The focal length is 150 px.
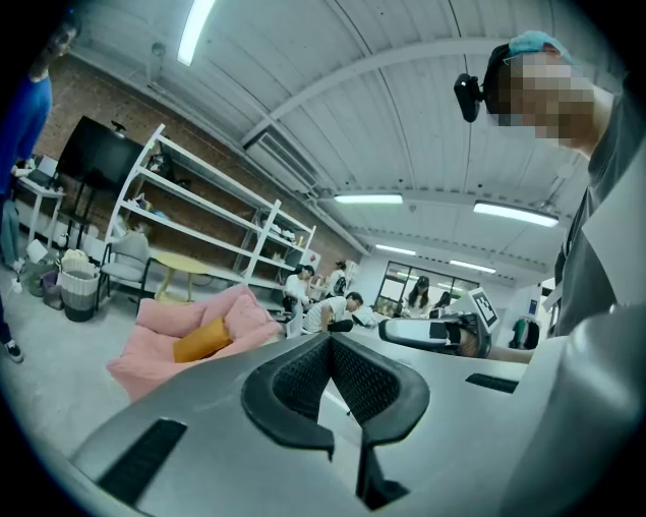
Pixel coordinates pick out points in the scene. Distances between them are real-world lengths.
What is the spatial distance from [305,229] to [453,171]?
258.5 cm

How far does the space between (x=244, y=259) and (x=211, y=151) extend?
6.462ft

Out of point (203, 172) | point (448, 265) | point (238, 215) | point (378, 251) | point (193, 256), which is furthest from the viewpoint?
point (378, 251)

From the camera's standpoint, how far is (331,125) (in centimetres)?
158.2

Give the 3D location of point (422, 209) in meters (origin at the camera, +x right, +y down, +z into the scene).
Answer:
(1.897, -0.944, 2.548)

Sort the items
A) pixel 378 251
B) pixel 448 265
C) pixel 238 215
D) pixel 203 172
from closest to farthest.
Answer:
1. pixel 203 172
2. pixel 238 215
3. pixel 448 265
4. pixel 378 251

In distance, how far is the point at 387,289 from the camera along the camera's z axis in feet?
19.131

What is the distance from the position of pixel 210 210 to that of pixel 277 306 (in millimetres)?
2193

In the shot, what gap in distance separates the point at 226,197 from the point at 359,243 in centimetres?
416.6

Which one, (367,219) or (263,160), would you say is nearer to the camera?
(263,160)

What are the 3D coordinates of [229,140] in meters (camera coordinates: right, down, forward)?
(-1.530, -1.910, 1.917)

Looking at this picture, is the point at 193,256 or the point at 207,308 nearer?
the point at 207,308

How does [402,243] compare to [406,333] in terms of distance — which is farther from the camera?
[402,243]

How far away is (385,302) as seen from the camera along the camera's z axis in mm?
5743

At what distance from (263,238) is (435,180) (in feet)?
8.927

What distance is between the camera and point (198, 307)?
2.627ft

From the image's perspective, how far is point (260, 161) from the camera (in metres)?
2.340

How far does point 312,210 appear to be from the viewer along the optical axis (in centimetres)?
360.3

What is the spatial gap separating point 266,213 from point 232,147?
1.334 meters

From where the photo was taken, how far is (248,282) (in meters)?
2.297

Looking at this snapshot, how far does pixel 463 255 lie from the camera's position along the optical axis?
329.8 cm

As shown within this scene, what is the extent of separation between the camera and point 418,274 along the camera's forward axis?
533.1 centimetres

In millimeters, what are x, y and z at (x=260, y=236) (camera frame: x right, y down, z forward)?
(-969, -342, 2298)
